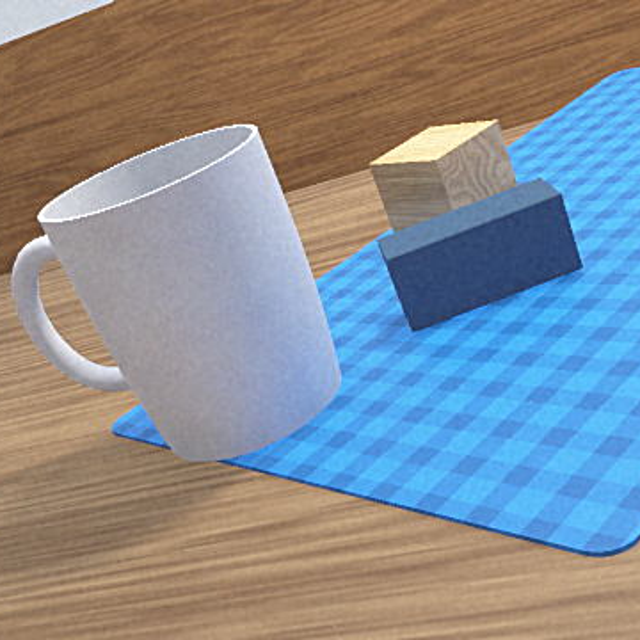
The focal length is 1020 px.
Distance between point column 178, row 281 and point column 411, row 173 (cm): 17.2
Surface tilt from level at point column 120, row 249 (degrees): 90
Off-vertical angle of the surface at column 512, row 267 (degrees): 0
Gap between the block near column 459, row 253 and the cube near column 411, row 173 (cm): 4.0
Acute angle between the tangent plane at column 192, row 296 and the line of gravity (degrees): 1
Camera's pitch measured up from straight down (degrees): 69
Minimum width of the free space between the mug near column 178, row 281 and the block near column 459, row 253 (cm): 3.0
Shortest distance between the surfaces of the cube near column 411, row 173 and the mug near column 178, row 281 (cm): 9.5
